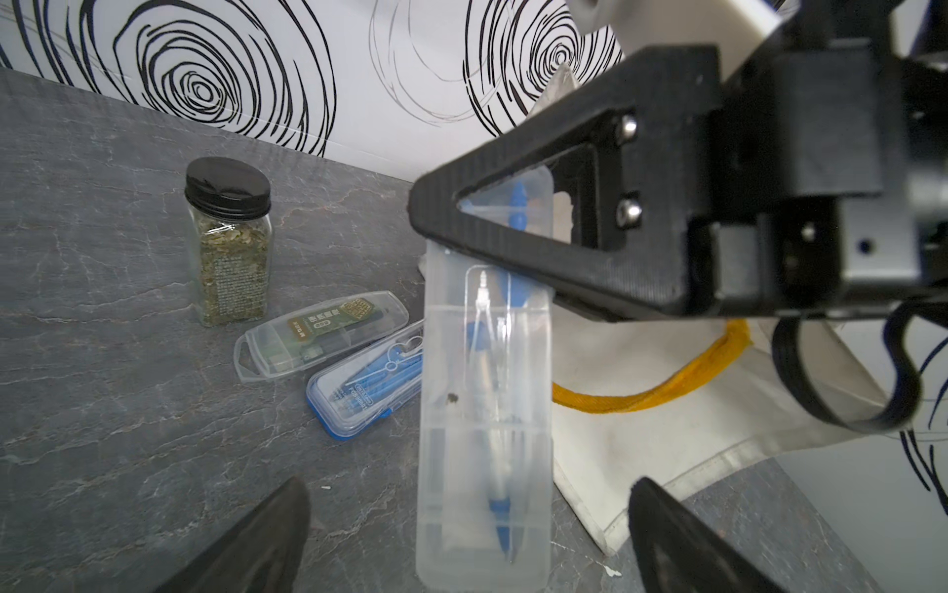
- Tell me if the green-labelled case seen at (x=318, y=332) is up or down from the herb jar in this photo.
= down
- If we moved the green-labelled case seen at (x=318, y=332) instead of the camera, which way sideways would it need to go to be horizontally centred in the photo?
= right
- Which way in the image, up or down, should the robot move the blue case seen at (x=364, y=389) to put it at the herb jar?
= up
